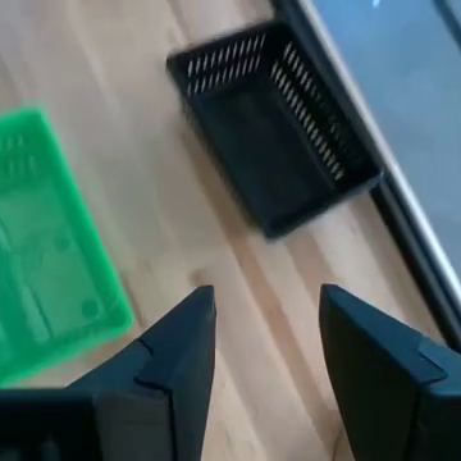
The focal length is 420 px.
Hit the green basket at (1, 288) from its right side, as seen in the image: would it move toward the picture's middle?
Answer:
no
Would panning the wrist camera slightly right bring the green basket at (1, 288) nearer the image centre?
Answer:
no
